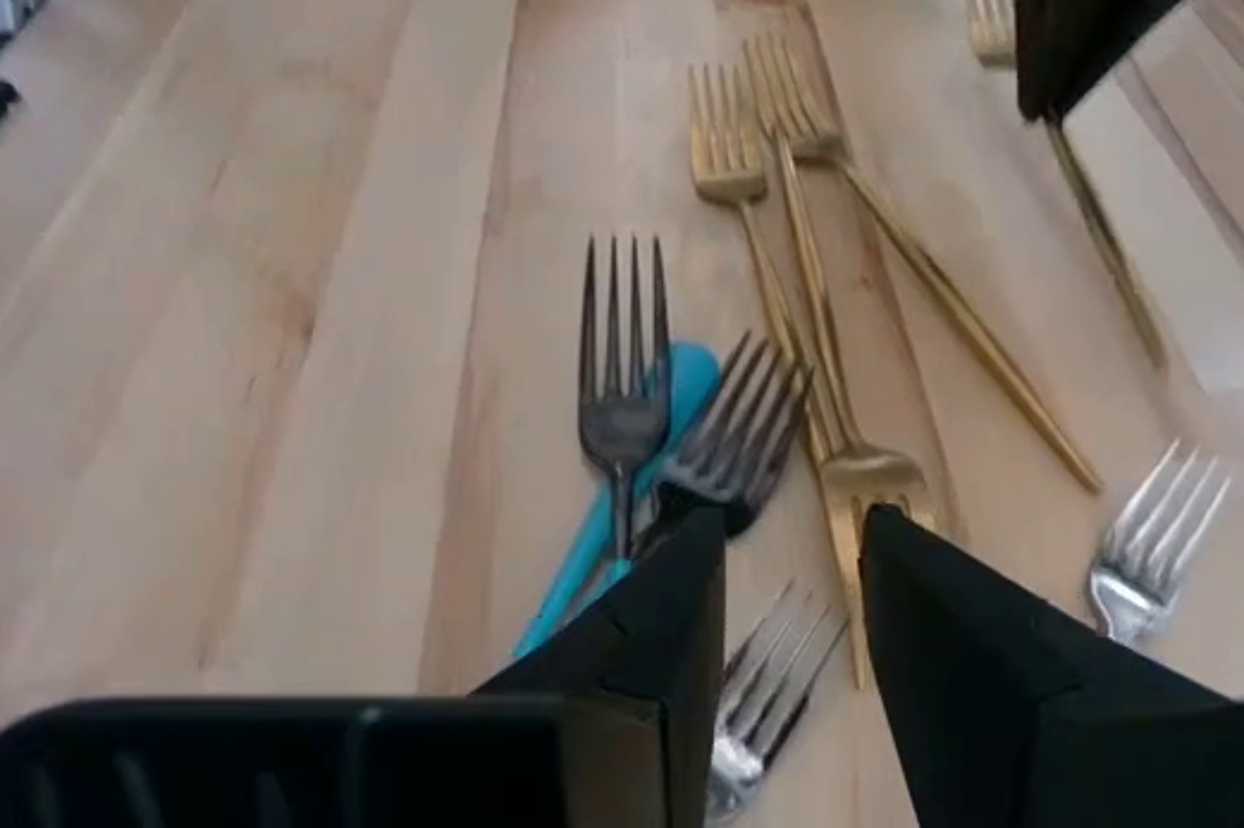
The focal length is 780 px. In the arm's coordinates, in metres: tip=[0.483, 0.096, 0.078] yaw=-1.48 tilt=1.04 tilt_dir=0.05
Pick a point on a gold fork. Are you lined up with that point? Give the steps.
Gold fork: at (789, 108)
Going straight down, the gripper lands at: (753, 716)
Gap right in the image ≈ 0.019 m
Gap up in the image ≈ 0.241 m
Image right, in the arm's axes = (cos(yaw), sin(yaw)) = (cos(-1.48), sin(-1.48)) = (0.091, -0.996)
Image up, in the arm's axes = (-sin(yaw), cos(yaw)) = (0.996, 0.091)
Move = gap right × image right + gap up × image up = 0.019 × (0.091, -0.996) + 0.241 × (0.996, 0.091) = (0.242, 0.003) m
New position = tip + move = (0.483, 0.096) + (0.242, 0.003) = (0.725, 0.099) m
Distance to move = √(0.242² + 0.003²) = 0.242 m
Lined up (within 0.02 m)? 0.242 ≥ 0.02, so no
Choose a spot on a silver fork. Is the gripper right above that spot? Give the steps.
Silver fork: at (1149, 545)
Going straight down, the gripper lands at: (753, 716)
Gap right in the image ≈ 0.110 m
Gap up in the image ≈ 0.047 m
Image right, in the arm's axes = (cos(yaw), sin(yaw)) = (cos(-1.48), sin(-1.48)) = (0.091, -0.996)
Image up, in the arm's axes = (-sin(yaw), cos(yaw)) = (0.996, 0.091)
Move = gap right × image right + gap up × image up = 0.110 × (0.091, -0.996) + 0.047 × (0.996, 0.091) = (0.057, -0.105) m
New position = tip + move = (0.483, 0.096) + (0.057, -0.105) = (0.540, -0.009) m
Distance to move = √(0.057² + (-0.105)²) = 0.119 m
Lined up (within 0.02 m)? 0.119 ≥ 0.02, so no
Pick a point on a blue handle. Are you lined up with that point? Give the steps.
Blue handle: at (693, 361)
Going straight down, the gripper lands at: (753, 716)
Gap right in the image ≈ -0.016 m
Gap up in the image ≈ 0.100 m
Image right, in the arm's axes = (cos(yaw), sin(yaw)) = (cos(-1.48), sin(-1.48)) = (0.091, -0.996)
Image up, in the arm's axes = (-sin(yaw), cos(yaw)) = (0.996, 0.091)
Move = gap right × image right + gap up × image up = -0.016 × (0.091, -0.996) + 0.100 × (0.996, 0.091) = (0.098, 0.025) m
New position = tip + move = (0.483, 0.096) + (0.098, 0.025) = (0.581, 0.121) m
Distance to move = √(0.098² + 0.025²) = 0.101 m
Lined up (within 0.02 m)? 0.101 ≥ 0.02, so no
